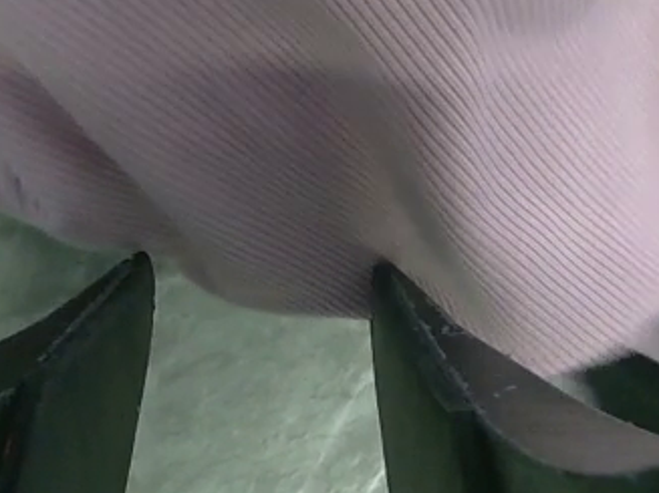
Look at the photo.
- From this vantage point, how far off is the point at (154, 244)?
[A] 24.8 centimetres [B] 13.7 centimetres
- [B]
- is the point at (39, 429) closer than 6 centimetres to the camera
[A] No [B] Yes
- [A]
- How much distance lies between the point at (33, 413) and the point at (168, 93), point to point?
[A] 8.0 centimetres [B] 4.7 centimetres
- [B]
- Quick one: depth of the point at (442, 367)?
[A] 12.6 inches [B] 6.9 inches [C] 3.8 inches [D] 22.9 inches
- [C]
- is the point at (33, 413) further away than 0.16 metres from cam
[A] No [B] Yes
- [A]
